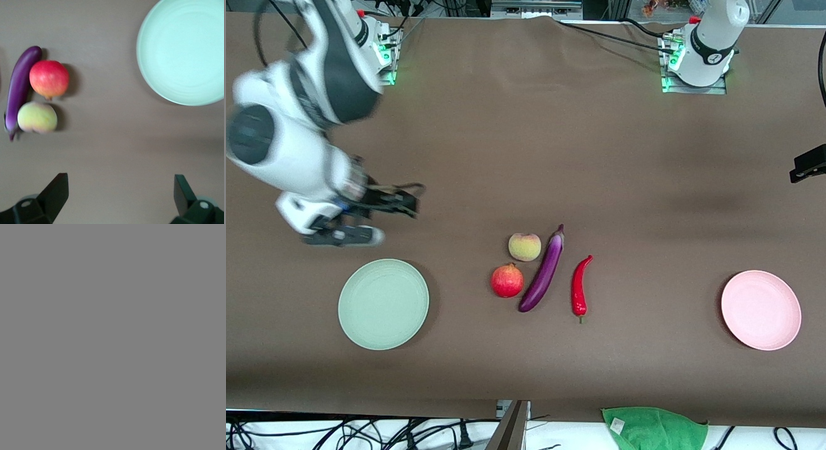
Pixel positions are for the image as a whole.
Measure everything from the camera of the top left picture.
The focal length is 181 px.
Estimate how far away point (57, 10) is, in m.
0.401
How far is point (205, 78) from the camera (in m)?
0.381
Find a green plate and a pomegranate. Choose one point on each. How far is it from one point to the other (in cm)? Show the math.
Green plate: pixel (197, 50), depth: about 37.3 cm
Pomegranate: pixel (49, 78), depth: about 36.1 cm
Difference in the image plane: about 30.7 cm
Depth difference = 37.3 - 36.1 = 1.2 cm
Total distance = sqrt(difference in the image plane^2 + depth difference^2) = sqrt(30.7^2 + 1.2^2) = 30.7 cm
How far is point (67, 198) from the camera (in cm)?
14.6
